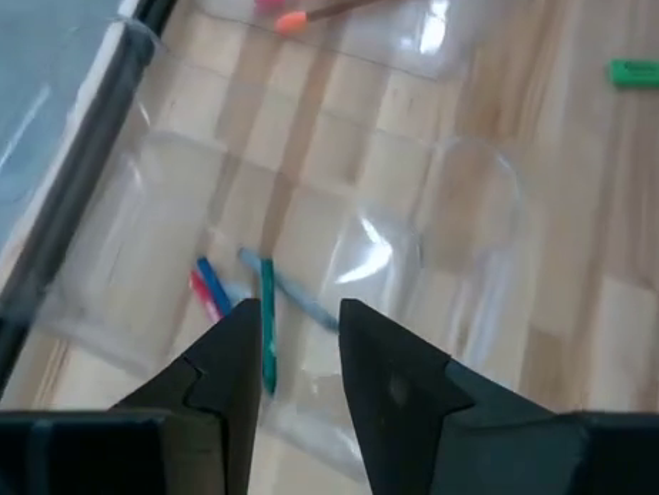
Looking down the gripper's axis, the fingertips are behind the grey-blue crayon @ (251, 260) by 7.8 in.
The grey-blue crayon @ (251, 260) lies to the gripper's left.
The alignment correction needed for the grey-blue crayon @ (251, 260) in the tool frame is 0.8 in to the left and 2.5 in down.
